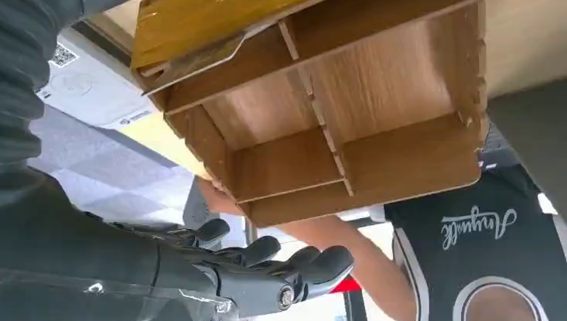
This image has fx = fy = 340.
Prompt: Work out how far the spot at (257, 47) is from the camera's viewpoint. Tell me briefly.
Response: It's about 22.1 centimeters away.

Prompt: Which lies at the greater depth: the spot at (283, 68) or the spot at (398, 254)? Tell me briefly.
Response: My answer is the spot at (398, 254).

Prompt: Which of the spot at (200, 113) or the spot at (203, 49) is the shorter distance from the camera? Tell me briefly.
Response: Looks like the spot at (203, 49).

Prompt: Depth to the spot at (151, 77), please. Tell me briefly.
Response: I'd say 21.2 centimeters.

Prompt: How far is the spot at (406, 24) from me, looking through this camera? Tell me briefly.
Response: 18.6 centimeters or so.

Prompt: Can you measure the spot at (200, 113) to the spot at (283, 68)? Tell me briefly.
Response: Around 9.8 centimeters.

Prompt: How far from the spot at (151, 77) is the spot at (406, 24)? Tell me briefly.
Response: About 15.5 centimeters.

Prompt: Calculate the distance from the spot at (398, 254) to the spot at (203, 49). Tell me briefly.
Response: That's roughly 79.0 centimeters.

